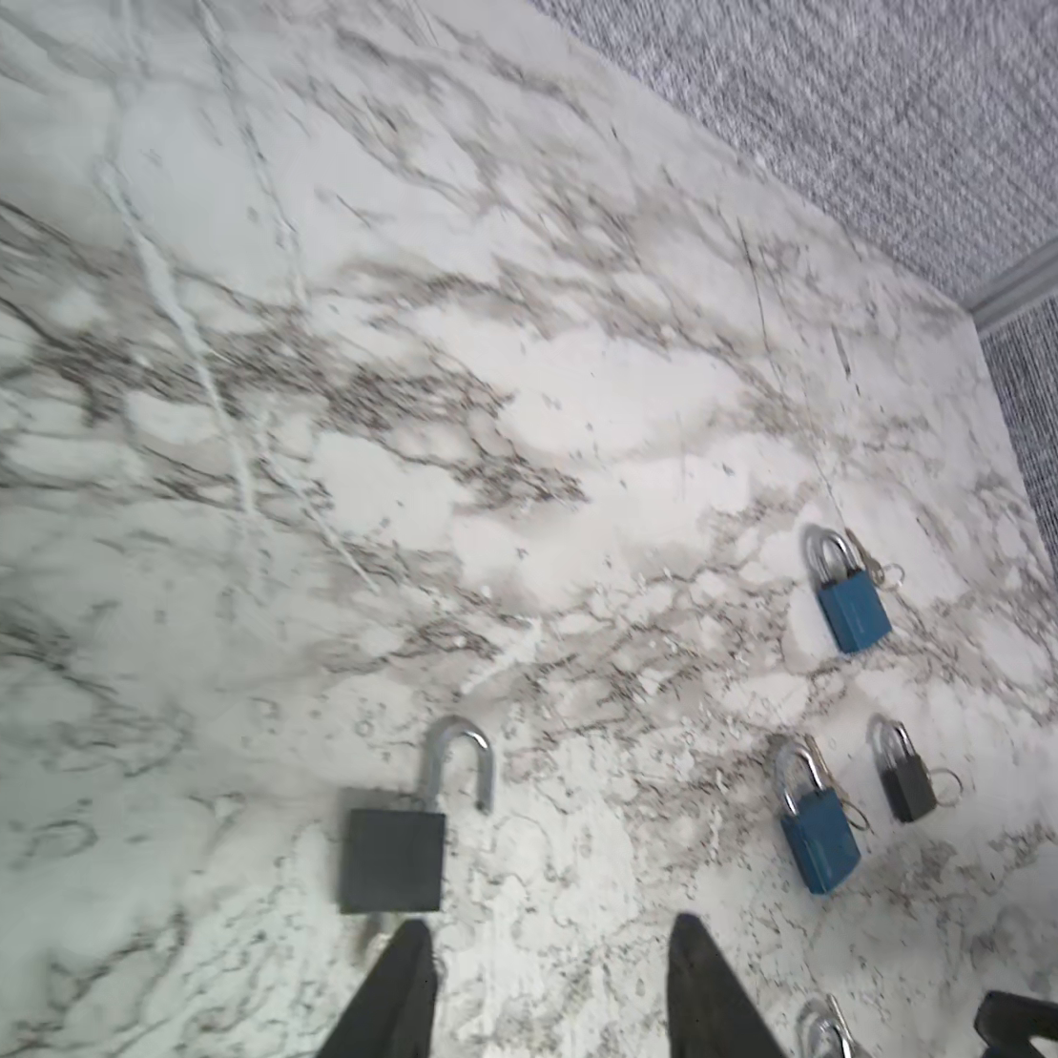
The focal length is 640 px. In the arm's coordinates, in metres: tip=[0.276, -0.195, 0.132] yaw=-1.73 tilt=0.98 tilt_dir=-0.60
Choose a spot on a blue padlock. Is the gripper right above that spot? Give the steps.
Blue padlock: at (816, 824)
Spot straight below the gripper: (310, 912)
Offset right in the image ~ 0.228 m
Offset up in the image ~ 0.029 m
Image right, in the arm's axes = (cos(yaw), sin(yaw)) = (cos(-1.73), sin(-1.73)) = (-0.159, -0.987)
Image up, in the arm's axes = (-sin(yaw), cos(yaw)) = (0.987, -0.159)
Move = offset right * image right + offset up * image up = 0.228 * (-0.159, -0.987) + 0.029 * (0.987, -0.159) = (-0.008, -0.230) m
New position = tip + move = (0.276, -0.195) + (-0.008, -0.230) = (0.268, -0.425) m
Distance to move = sqrt((-0.008)**2 + (-0.230)**2) = 0.230 m
Lined up (within 0.02 m)? 0.230 >= 0.02, so no
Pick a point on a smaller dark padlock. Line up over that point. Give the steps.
Smaller dark padlock: at (898, 760)
Spot straight below the gripper: (310, 912)
Offset right in the image ~ 0.326 m
Offset up in the image ~ 0.064 m
Image right, in the arm's axes = (cos(yaw), sin(yaw)) = (cos(-1.73), sin(-1.73)) = (-0.159, -0.987)
Image up, in the arm's axes = (-sin(yaw), cos(yaw)) = (0.987, -0.159)
Move = offset right * image right + offset up * image up = 0.326 * (-0.159, -0.987) + 0.064 * (0.987, -0.159) = (0.011, -0.332) m
New position = tip + move = (0.276, -0.195) + (0.011, -0.332) = (0.287, -0.527) m
Distance to move = sqrt(0.011**2 + (-0.332)**2) = 0.332 m
Lined up to begin with (within 0.02 m)? 0.332 >= 0.02, so no
